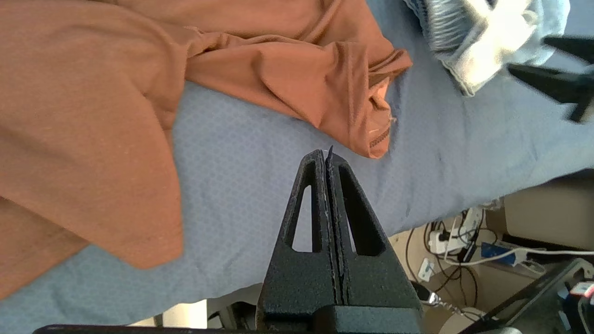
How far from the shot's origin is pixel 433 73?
1.414 feet

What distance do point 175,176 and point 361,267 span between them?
8.00 inches

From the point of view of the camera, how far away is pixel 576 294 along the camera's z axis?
43.5cm

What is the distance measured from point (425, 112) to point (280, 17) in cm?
24.1

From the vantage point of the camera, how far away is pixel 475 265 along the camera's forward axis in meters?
1.41

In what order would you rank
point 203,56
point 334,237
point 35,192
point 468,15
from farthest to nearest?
1. point 468,15
2. point 203,56
3. point 35,192
4. point 334,237

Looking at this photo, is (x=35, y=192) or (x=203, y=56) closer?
(x=35, y=192)

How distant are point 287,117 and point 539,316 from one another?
1.446 feet

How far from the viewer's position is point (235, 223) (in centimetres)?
30.8

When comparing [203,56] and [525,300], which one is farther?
[525,300]

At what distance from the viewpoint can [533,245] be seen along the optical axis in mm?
1309

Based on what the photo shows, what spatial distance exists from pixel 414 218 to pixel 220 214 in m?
0.29

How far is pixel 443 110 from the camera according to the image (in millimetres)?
444

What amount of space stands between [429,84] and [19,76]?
438 millimetres

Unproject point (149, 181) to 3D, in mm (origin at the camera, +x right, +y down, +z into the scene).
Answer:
(-115, 8, 236)

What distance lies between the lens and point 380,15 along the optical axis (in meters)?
0.38

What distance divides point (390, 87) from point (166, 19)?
0.864 ft

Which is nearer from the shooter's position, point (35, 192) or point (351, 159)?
point (35, 192)

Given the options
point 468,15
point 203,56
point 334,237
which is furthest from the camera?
point 468,15

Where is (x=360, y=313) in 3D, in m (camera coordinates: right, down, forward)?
(0.013, 0.030, 0.064)

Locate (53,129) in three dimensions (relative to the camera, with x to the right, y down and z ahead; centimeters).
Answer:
(-17.3, -3.0, 21.3)

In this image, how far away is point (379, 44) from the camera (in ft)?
1.14

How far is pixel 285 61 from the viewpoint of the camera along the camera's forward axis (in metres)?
0.29
